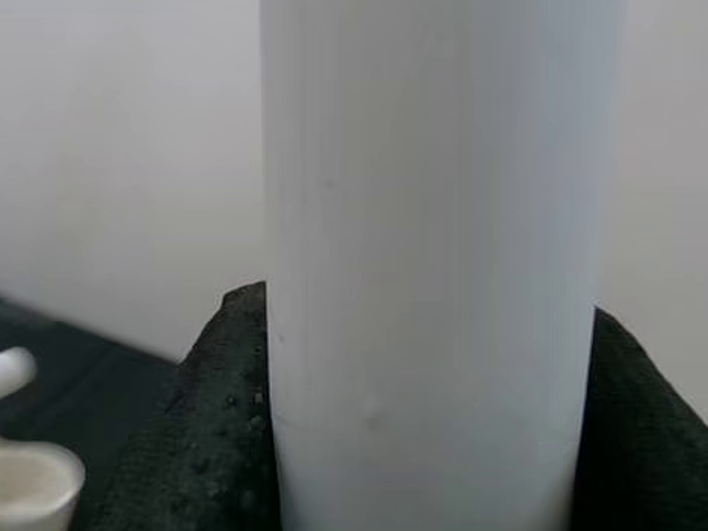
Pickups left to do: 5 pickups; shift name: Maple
Q: Is it more than 10 centimeters from the camera to pixel (212, 486)? Write 1 for yes and 0 for no.
A: 0
Q: Which is the closer of the two, the spot at (437, 266) or pixel (219, 331)?
A: The spot at (437, 266).
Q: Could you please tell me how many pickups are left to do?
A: There are 5 pickups left to do.
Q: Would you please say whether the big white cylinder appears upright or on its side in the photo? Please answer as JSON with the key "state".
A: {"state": "upright"}
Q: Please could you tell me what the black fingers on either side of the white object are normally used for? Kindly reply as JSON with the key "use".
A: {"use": "gripping and holding objects"}
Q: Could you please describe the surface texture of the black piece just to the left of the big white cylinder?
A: It looks rough and bumpy, with small raised specks on it.
Q: Could you work out the distance between the spot at (437, 266) and pixel (643, 380)?
A: About 3 centimeters.
